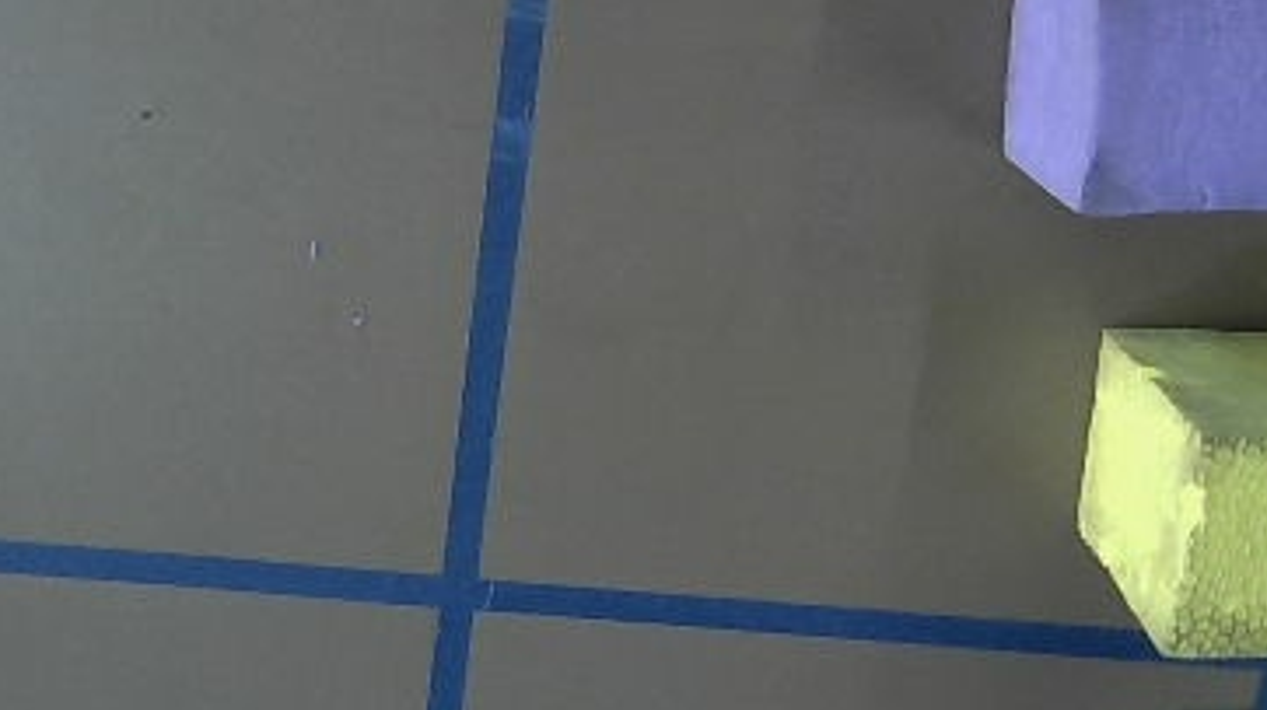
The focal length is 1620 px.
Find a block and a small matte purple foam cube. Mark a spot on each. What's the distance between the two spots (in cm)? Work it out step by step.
Block: pixel (1258, 480), depth ≈ 37.9 cm
Small matte purple foam cube: pixel (1181, 36), depth ≈ 35.2 cm
Gap in the image plane ≈ 10.6 cm
Depth gap = 37.9 - 35.2 = 2.7 cm
Total distance = √(gap in the image plane² + depth gap²) = √(10.6² + 2.7²) = 10.9 cm
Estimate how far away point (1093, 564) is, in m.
0.455
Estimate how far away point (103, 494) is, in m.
0.439
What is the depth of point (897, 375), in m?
0.436
